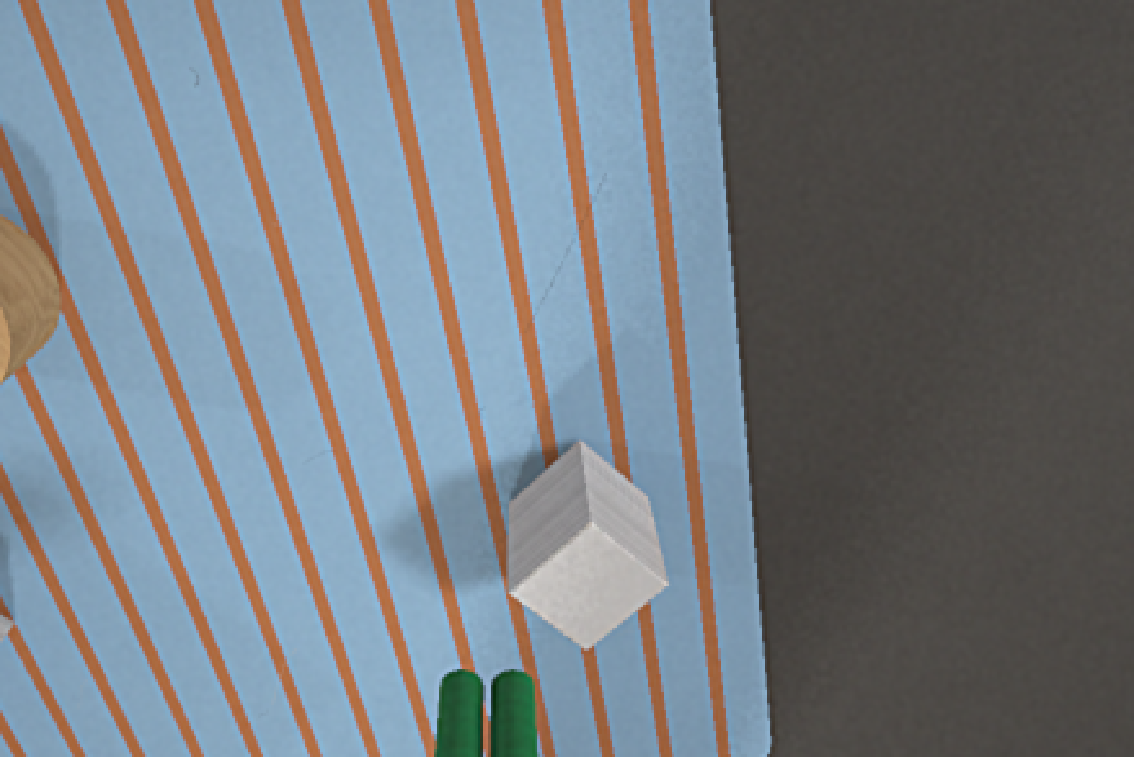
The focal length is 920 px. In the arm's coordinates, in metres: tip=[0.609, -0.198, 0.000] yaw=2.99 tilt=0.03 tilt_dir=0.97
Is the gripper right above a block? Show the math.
Block: pixel (585, 546)
Spot straight below the gripper: (497, 370)
Offset right in the image ≈ 0.019 m
Offset up in the image ≈ -0.023 m
Image right, in the arm's axes = (cos(yaw), sin(yaw)) = (cos(2.99), sin(2.99)) = (-0.989, 0.151)
Image up, in the arm's axes = (-sin(yaw), cos(yaw)) = (-0.151, -0.989)
Move = offset right · image right + offset up · image up = 0.019 · (-0.989, 0.151) + (-0.023) · (-0.151, -0.989) = (-0.015, 0.026) m
New position = tip + move = (0.609, -0.198) + (-0.015, 0.026) = (0.594, -0.172) m
Length of the move = √((-0.015)² + 0.026²) = 0.030 m
Lined up (within 0.02 m)? 0.030 ≥ 0.02, so no
